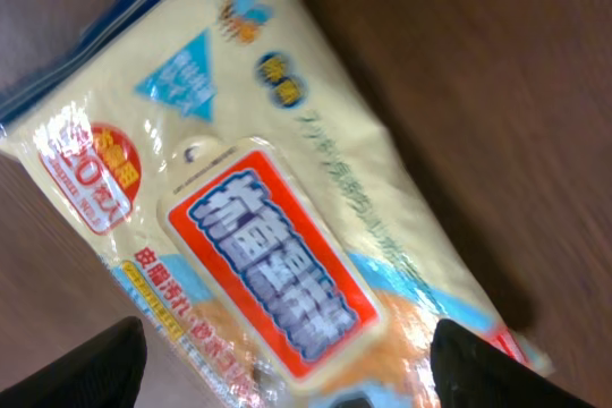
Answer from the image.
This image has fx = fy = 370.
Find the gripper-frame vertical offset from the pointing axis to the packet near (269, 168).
Up 27 millimeters.
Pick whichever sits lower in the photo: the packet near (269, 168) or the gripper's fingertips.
The gripper's fingertips.
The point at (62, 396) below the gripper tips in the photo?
Yes.
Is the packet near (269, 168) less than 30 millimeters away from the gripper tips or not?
No.
